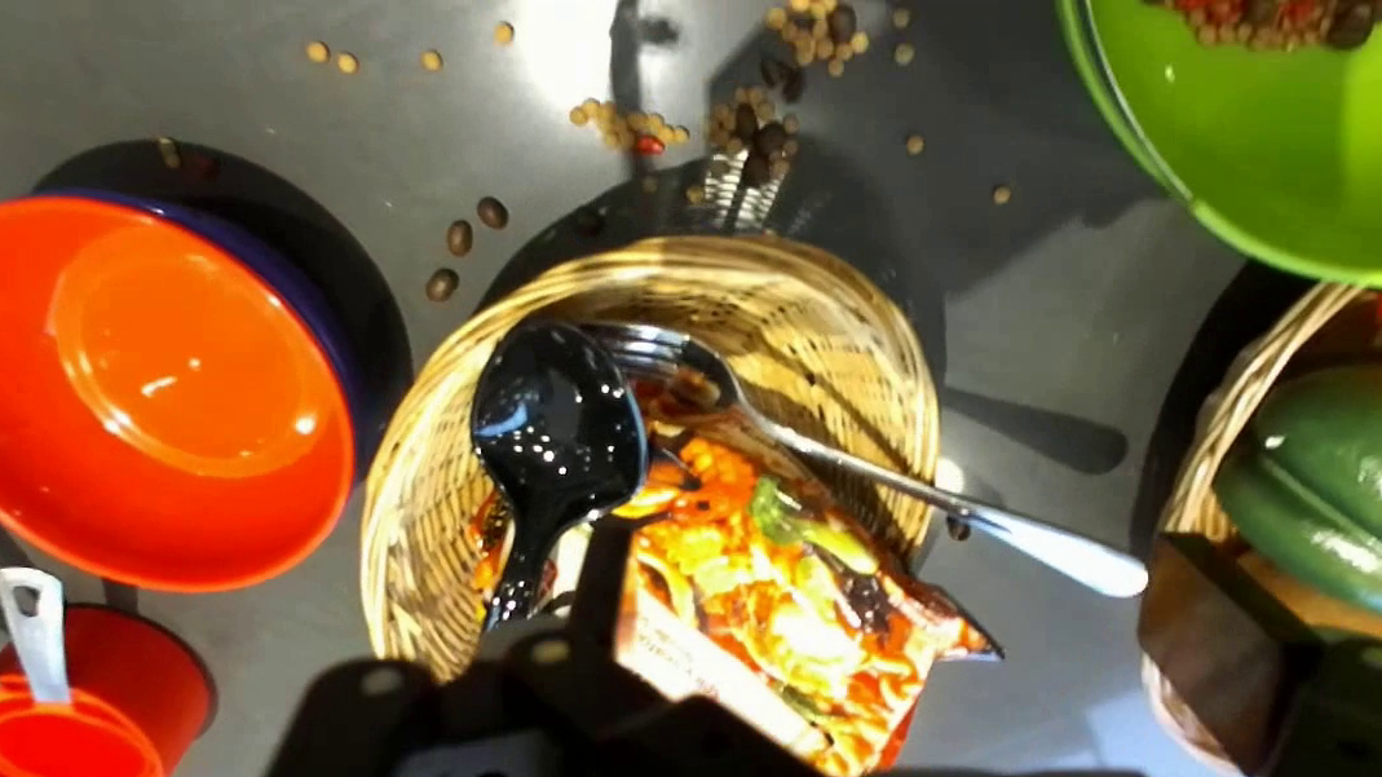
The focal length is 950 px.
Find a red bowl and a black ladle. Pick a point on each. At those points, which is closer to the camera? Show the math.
Red bowl: at (189, 374), depth ≈ 34.3 cm
Black ladle: at (557, 422), depth ≈ 27.4 cm
Depths: 27.4 < 34.3
Answer: black ladle
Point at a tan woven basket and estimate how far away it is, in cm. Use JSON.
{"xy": [848, 318], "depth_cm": 26.3}
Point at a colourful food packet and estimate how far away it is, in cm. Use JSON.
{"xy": [785, 594], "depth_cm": 29.1}
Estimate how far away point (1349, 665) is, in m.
0.115
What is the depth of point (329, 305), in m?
0.327
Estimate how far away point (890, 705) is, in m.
0.297
